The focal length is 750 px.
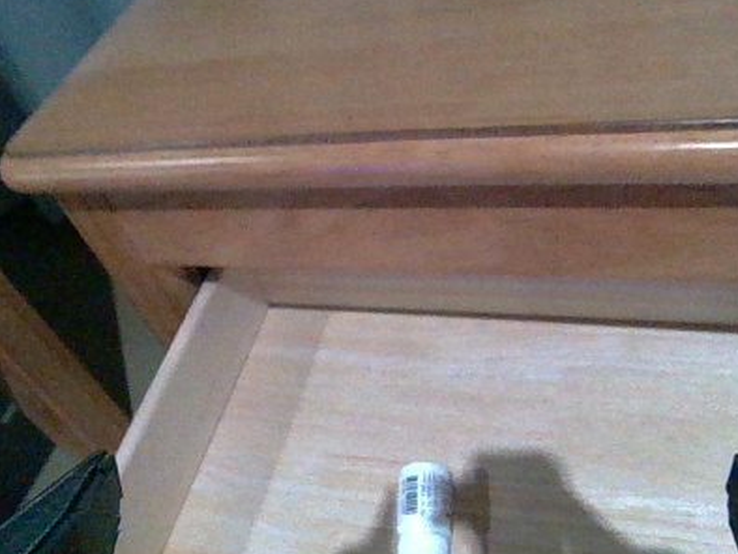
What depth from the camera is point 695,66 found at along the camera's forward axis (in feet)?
0.999

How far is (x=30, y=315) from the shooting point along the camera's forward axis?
741 millimetres

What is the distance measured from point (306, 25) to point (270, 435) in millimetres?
254

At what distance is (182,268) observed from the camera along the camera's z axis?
464mm

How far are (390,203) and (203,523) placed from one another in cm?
23.7

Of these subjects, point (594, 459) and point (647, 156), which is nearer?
point (647, 156)

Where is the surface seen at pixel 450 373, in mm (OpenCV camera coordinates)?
(53, 63, 481)

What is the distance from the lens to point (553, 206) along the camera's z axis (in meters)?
0.334

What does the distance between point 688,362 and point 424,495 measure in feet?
0.582

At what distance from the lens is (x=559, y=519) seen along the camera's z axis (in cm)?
39.9

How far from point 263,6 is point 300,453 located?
10.86 inches

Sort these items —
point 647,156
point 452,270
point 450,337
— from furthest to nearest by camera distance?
point 450,337, point 452,270, point 647,156

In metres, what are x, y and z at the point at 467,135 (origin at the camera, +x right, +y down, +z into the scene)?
(0.041, -0.058, 0.314)

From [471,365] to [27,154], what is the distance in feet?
0.955

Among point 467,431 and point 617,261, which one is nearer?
point 617,261

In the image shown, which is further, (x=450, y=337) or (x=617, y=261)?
(x=450, y=337)

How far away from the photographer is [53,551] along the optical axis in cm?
7.9

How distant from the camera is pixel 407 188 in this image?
35.1 centimetres

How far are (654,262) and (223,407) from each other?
29.7 centimetres

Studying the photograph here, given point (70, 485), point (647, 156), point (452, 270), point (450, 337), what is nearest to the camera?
point (70, 485)

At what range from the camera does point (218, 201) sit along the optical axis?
394 millimetres

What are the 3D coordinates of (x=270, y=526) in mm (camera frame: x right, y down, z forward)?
(-59, 150, 439)

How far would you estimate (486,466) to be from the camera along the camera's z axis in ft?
1.416
